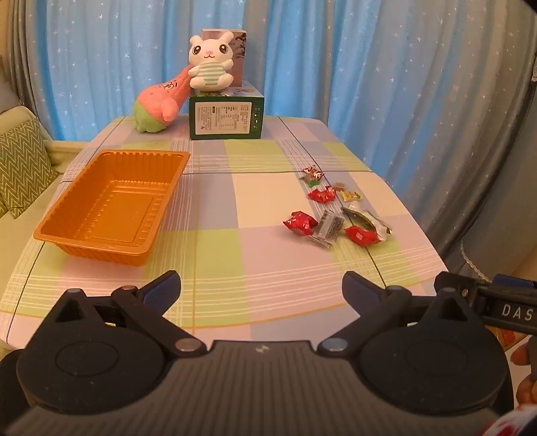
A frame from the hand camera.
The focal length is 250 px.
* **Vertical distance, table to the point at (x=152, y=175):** 2 cm
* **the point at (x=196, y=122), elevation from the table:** 5 cm
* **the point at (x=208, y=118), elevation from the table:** 6 cm
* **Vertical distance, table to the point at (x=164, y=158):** 5 cm
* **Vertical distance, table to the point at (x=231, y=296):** 0 cm
